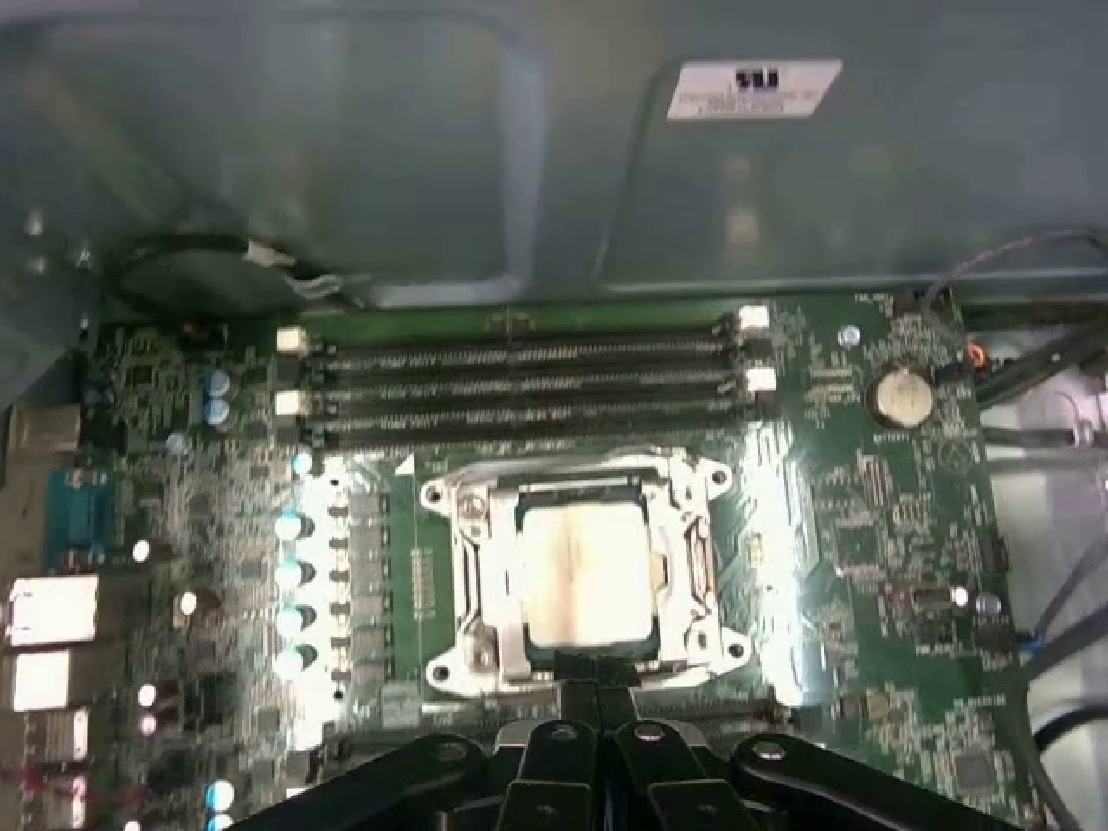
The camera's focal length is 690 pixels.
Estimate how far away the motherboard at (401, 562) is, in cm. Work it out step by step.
True span ≈ 30.7 cm
Edges: (37, 566), (1004, 557)
Span in the image = √((1004 - 37)² + (566 - 557)²) = 967 px
Distance = focal length · true span / span in the image = 690 · 30.7 / 967 = 21.9 cm
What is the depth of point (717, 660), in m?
0.218
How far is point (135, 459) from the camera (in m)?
0.223
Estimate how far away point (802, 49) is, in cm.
12.1
